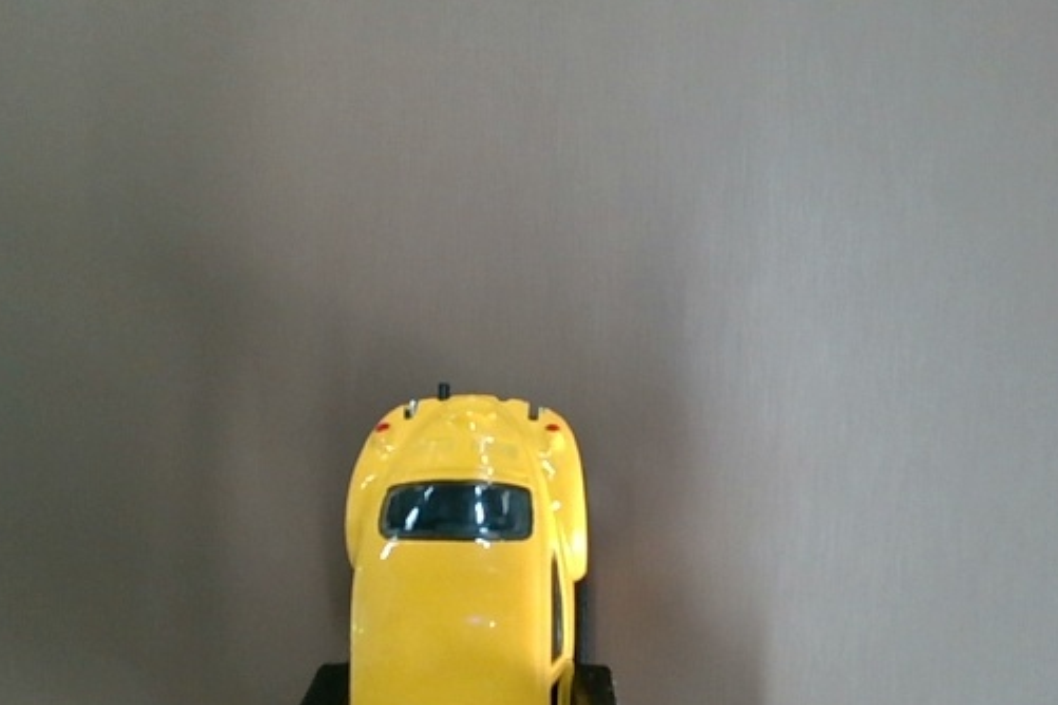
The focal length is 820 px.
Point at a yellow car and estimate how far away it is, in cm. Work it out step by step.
Position in the image: (467, 497)
Opposite edges: (352, 640), (573, 642)
Apparent size = √((573 - 352)² + (642 - 640)²) = 221 px
Real size ≈ 3.7 cm
Distance from the camera = focal length · real size / apparent size = 820 · 3.7 / 221 = 13.7 cm
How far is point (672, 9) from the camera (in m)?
0.164
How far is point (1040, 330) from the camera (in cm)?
15.4
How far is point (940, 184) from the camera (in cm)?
15.7
